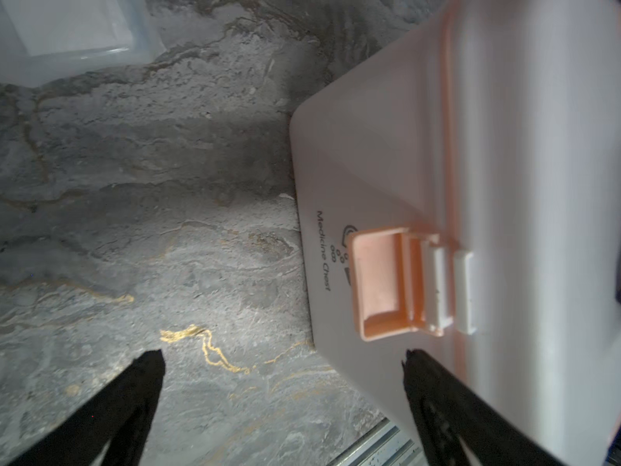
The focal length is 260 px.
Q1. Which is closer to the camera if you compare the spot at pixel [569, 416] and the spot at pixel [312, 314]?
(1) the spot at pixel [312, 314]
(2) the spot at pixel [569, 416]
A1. (2)

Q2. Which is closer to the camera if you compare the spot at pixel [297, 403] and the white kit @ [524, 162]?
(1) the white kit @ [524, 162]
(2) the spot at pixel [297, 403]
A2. (1)

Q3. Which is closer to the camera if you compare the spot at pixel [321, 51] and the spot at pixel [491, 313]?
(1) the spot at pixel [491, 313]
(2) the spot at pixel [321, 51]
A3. (1)

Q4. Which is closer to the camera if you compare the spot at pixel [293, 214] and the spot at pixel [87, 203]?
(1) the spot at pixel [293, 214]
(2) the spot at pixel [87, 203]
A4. (2)

